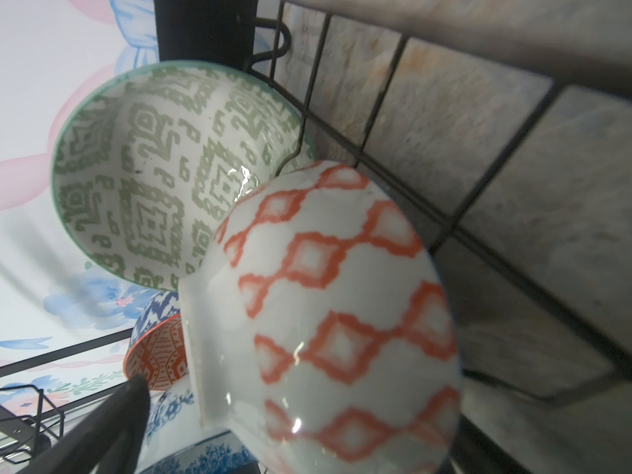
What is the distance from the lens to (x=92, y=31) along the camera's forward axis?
132mm

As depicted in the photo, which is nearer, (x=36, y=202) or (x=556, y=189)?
(x=556, y=189)

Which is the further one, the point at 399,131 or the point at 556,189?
the point at 399,131

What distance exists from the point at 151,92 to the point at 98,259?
7.7cm

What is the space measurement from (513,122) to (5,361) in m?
0.537

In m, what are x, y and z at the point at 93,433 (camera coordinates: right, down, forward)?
(-0.053, 0.045, 0.056)

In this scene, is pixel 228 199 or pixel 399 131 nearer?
pixel 399 131

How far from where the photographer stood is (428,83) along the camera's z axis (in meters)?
0.094

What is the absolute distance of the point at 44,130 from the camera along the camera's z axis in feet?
0.491

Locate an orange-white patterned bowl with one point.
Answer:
[338, 312]

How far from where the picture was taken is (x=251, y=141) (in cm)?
12.7

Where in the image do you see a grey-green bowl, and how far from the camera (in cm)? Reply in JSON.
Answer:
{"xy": [145, 172], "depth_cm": 12.0}

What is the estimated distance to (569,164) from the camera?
73 millimetres

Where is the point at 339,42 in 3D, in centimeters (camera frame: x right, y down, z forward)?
(0.9, -7.9, 11.9)

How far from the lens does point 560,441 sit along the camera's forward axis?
8.3 cm

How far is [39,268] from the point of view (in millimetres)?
219

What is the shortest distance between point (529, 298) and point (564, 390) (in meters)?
0.023

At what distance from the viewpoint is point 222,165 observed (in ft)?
0.440

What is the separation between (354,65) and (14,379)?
571 millimetres
